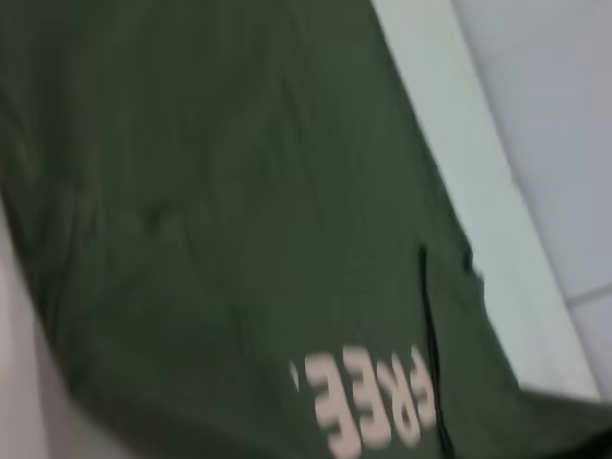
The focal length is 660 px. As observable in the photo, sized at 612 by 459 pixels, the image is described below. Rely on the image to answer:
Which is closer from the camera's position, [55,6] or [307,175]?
[55,6]

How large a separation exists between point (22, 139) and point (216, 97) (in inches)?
5.88

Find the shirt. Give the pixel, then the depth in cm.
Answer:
(204, 191), 34.2 cm

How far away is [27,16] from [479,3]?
88.5cm

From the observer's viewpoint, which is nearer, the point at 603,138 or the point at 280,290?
the point at 280,290

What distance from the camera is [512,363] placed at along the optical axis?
0.631 metres

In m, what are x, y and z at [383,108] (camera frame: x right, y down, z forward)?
(0.071, -0.111, 0.615)

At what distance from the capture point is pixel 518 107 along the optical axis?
98.5 cm

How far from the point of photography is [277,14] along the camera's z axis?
50.7 centimetres

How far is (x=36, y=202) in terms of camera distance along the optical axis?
0.251 meters

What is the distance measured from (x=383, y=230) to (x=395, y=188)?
0.221 ft

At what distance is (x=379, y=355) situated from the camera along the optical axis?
417 mm

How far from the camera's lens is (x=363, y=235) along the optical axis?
47.2 cm

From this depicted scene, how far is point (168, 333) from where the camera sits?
278mm

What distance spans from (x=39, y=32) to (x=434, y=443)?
0.329 meters

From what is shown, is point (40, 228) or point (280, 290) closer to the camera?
point (40, 228)

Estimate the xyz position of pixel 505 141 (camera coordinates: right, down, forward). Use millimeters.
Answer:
(294, -130, 989)

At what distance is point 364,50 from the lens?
64.1cm
